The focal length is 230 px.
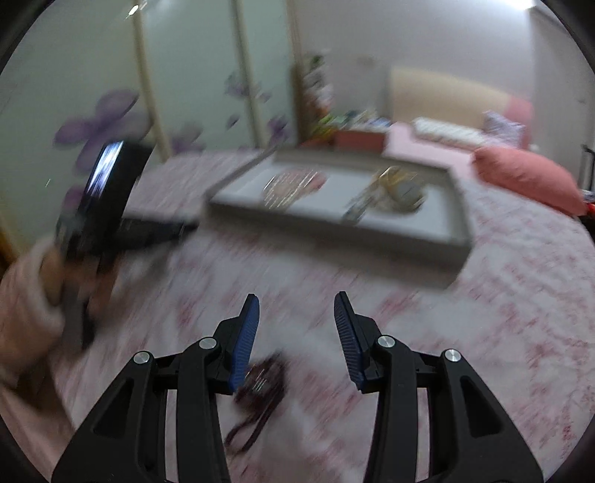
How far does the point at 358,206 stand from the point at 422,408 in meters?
0.242

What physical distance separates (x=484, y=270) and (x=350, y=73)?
2.231 metres

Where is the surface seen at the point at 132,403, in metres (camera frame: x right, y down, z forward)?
(-0.047, 0.047, 0.040)

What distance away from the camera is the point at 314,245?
0.788 ft

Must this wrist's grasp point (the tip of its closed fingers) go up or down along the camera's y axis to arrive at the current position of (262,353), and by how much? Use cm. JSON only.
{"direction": "down", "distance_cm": 4.6}

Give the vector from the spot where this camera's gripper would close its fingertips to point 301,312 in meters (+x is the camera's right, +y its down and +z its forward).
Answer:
(0.002, 0.021, 0.051)

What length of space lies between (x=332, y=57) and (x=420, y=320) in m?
2.355

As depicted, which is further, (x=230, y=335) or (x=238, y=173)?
(x=238, y=173)

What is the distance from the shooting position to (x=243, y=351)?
80mm

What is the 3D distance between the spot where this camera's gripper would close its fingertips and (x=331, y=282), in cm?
7.8

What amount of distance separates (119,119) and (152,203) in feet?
2.233

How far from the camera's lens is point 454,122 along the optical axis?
4.864ft

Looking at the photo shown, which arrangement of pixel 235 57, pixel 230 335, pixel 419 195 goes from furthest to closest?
pixel 235 57 > pixel 419 195 > pixel 230 335

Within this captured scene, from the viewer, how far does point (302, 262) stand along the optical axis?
0.224m

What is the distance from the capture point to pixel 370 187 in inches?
12.79

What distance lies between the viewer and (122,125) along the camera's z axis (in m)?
0.663

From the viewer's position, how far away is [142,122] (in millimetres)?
747

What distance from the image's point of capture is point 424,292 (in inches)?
6.99

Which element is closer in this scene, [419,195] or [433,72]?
[419,195]

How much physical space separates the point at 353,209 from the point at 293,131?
6.666 ft

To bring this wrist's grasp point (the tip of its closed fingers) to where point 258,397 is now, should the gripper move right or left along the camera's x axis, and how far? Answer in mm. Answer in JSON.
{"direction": "left", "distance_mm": 27}

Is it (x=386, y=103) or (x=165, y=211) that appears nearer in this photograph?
(x=165, y=211)

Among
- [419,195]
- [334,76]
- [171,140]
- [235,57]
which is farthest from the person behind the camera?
[334,76]

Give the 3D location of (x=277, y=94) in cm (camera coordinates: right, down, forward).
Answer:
(-16.6, -124.7, 165.2)

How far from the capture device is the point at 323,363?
0.145 m

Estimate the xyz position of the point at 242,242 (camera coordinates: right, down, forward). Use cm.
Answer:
(-6.2, 0.1, 25.9)

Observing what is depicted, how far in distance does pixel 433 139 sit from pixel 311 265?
5.608ft
